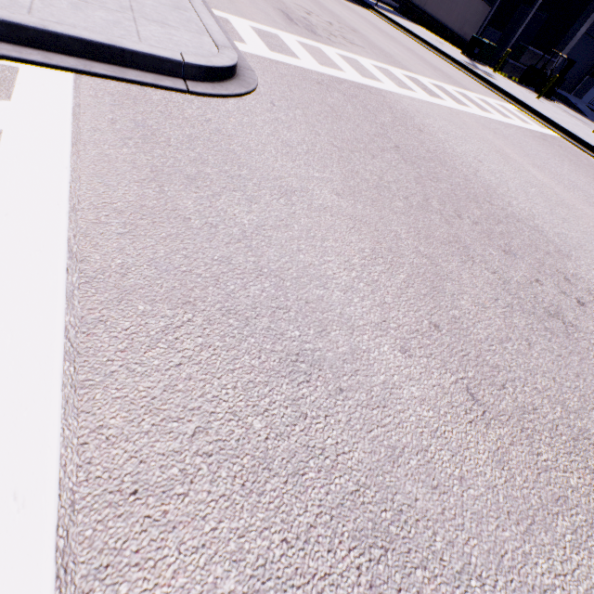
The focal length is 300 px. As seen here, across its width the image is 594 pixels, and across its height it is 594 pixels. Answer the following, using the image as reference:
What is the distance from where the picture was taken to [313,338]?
2375 mm

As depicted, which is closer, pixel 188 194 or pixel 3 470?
pixel 3 470

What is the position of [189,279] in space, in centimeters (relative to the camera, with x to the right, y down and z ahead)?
(-85, -14, 235)

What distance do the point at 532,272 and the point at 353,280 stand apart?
10.2 ft

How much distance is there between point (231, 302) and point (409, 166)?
15.0 ft

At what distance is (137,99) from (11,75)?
1.24 metres

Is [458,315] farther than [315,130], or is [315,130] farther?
[315,130]

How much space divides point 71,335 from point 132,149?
2.25 metres

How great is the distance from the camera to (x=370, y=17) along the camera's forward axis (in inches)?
763

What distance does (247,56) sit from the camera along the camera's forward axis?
632 centimetres

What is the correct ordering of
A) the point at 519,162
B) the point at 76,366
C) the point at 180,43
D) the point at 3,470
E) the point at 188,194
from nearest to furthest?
the point at 3,470 < the point at 76,366 < the point at 188,194 < the point at 180,43 < the point at 519,162

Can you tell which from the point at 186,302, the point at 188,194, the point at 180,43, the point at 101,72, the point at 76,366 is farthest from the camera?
the point at 180,43

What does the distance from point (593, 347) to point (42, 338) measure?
538cm

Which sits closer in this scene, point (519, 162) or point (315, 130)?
point (315, 130)

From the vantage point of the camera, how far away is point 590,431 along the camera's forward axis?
8.84 ft

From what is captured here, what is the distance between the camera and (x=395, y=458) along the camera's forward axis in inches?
78.1

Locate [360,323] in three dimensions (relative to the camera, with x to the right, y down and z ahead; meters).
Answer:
(0.56, 0.23, 2.63)

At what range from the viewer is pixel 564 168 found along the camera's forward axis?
9250 millimetres

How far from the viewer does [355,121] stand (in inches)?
232

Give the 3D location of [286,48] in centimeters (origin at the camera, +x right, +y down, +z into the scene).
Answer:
(-28, -644, 771)

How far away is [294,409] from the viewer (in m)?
1.98

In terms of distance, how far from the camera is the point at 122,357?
72.5 inches

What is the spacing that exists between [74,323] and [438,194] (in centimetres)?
520
